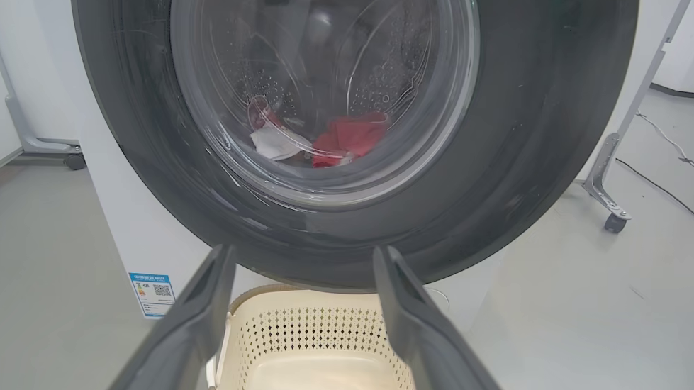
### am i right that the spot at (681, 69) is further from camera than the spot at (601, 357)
Yes

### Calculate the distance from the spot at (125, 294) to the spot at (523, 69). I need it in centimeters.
72.4 centimeters

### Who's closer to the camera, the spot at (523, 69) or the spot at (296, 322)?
The spot at (523, 69)

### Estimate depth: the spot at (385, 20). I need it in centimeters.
39.5 centimeters

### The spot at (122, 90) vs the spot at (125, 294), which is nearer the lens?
The spot at (122, 90)

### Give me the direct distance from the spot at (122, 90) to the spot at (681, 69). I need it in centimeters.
372.8 centimeters

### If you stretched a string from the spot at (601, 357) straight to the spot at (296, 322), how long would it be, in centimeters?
55.7 centimeters

